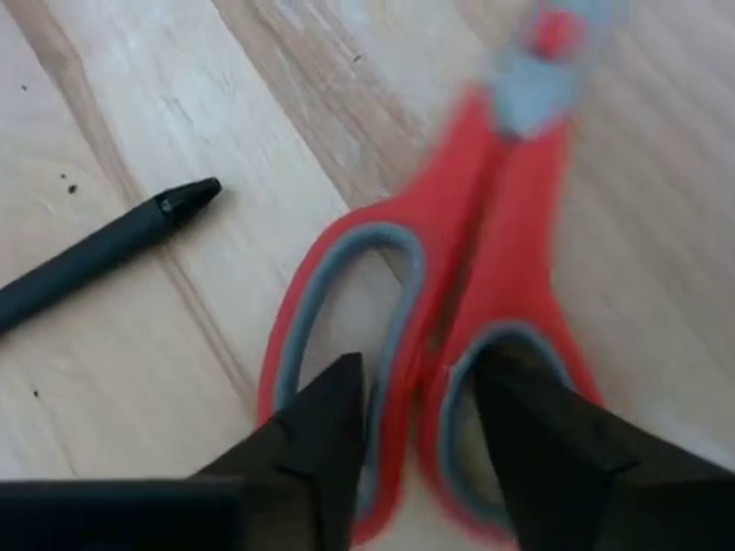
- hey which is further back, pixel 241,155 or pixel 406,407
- My answer is pixel 241,155.
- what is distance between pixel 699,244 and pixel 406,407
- Approximately 0.068 m.
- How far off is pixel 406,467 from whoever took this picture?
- 0.097 m, roughly.
